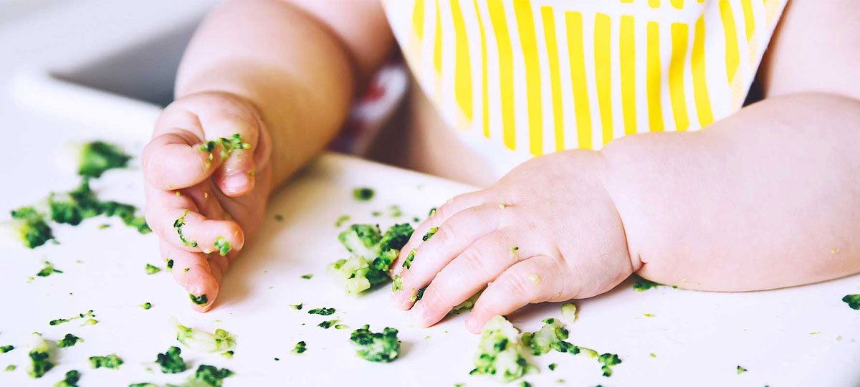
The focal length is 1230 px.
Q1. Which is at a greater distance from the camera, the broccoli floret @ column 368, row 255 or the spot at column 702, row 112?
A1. the spot at column 702, row 112

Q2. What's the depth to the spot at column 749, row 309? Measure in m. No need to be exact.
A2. 0.46 m

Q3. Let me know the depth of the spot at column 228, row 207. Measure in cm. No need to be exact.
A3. 51 cm

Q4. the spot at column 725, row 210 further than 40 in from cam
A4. no

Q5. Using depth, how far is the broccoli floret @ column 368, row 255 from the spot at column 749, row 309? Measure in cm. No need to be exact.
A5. 15 cm

